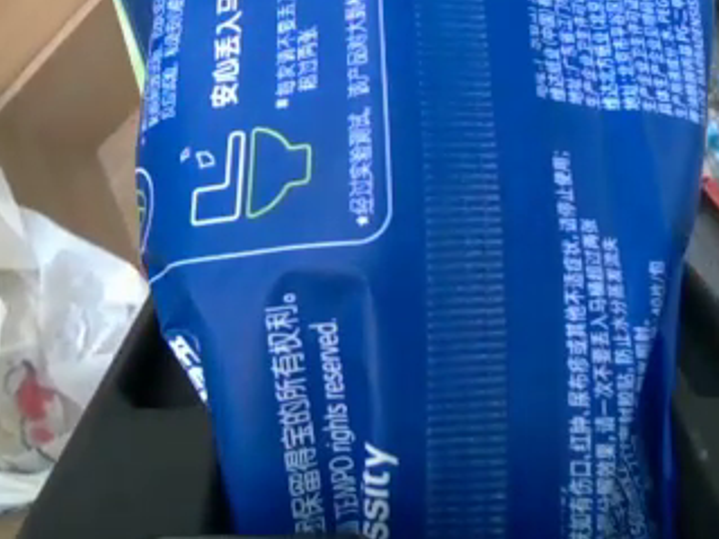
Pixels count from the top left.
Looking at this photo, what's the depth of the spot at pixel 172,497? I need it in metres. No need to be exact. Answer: around 0.07 metres
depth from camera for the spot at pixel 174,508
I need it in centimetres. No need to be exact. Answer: around 7 centimetres
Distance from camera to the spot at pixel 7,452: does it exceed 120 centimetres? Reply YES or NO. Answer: NO
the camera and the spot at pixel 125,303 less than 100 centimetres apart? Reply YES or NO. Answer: YES
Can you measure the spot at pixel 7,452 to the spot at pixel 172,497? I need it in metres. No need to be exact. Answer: around 0.55 metres
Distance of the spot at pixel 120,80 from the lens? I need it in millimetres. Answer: around 830 millimetres
